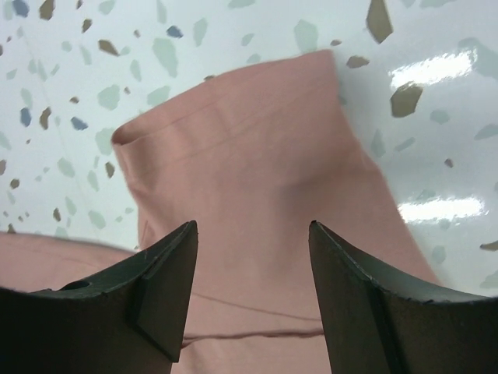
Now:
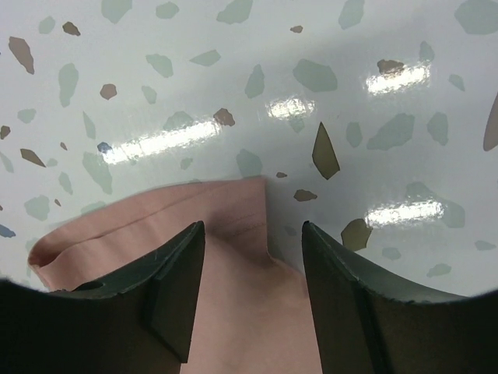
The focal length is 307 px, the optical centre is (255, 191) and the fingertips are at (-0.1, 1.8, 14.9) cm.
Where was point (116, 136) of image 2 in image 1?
[185, 18]
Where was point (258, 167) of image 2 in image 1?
[315, 36]
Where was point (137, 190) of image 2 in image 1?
[200, 73]
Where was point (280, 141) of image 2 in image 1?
[336, 8]
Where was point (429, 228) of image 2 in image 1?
[479, 86]
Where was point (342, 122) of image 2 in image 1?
out of view
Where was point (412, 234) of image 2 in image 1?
[462, 94]
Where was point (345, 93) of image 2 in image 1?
out of view
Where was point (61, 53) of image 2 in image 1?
out of view
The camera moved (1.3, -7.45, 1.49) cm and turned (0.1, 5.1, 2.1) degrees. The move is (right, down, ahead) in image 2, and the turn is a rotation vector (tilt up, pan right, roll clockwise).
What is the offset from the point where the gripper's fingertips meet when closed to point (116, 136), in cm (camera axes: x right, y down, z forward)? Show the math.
Same point in image 1: (185, 18)
Lens distortion: small
Corrected for the turn = (185, 18) rotated by (-0.1, -5.1, -2.1) degrees = (149, 18)
Disparity in y = 18 - 136 = -118 px
Pixels from centre = 18 - 191 = -173 px
Depth = (focal length · move down - pixels from centre · move ahead) / disparity = (307 · (-7.45) - (-173) · 1.49) / (-118) = (-2287.15 - (-257.77)) / (-118) = -2029.38 / (-118) = 17.2 cm
Right of the camera = (x - centre x) · depth / focal length = (116 - 255) · 17.2 / 307 = -7.8 cm
Down from the camera = (y - centre y) · depth / focal length = (136 - 191) · 17.2 / 307 = -3.1 cm
From the fingertips = (right, down, depth) - fingertips = (-7.8, -3.1, 17.2) - (-0.1, 1.8, 14.9) = (-7.7, -4.9, 2.3) cm
Is that point where the fingertips would close? no
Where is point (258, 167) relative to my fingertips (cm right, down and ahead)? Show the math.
Same point in image 1: (315, 36)
Lens distortion: small
Corrected for the turn = (315, 36) rotated by (-0.1, -5.1, -2.1) degrees = (281, 37)
Disparity in y = 37 - 167 = -130 px
Pixels from centre = 37 - 191 = -154 px
Depth = (focal length · move down - pixels from centre · move ahead) / disparity = (307 · (-7.45) - (-154) · 1.49) / (-130) = (-2287.15 - (-229.46)) / (-130) = -2057.69 / (-130) = 15.8 cm
Right of the camera = (x - centre x) · depth / focal length = (258 - 255) · 15.8 / 307 = 0.2 cm
Down from the camera = (y - centre y) · depth / focal length = (167 - 191) · 15.8 / 307 = -1.2 cm
From the fingertips = (right, down, depth) - fingertips = (0.2, -1.2, 15.8) - (-0.1, 1.8, 14.9) = (0.3, -3.0, 0.9) cm
Is that point where the fingertips would close? no
